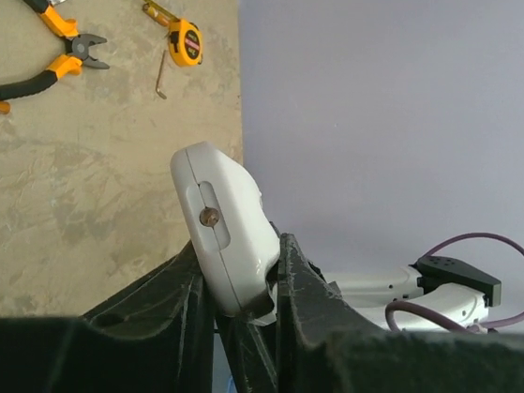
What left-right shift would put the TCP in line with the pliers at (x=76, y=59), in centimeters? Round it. Left: 17 centimeters
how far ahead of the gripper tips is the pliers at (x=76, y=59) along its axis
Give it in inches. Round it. 10 inches
